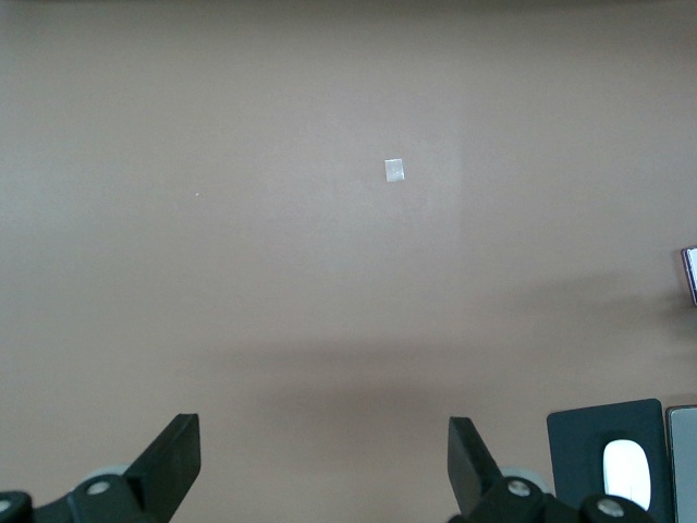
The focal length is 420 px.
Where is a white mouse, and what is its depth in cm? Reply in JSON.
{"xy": [625, 463], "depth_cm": 57.9}
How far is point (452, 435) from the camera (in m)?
0.143
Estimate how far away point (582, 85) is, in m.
0.574
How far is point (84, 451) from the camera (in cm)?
61.4
